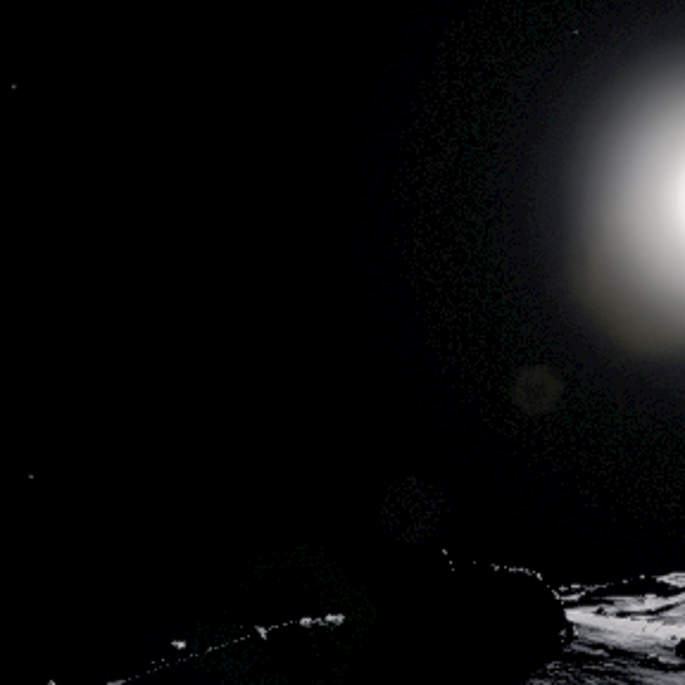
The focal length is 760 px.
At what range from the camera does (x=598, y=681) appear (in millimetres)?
16261

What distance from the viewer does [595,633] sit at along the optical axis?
2157 cm

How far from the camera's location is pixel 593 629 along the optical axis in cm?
2219

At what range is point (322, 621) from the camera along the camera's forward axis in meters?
24.8

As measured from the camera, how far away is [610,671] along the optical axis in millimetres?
16997

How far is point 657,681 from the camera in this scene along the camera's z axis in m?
15.9
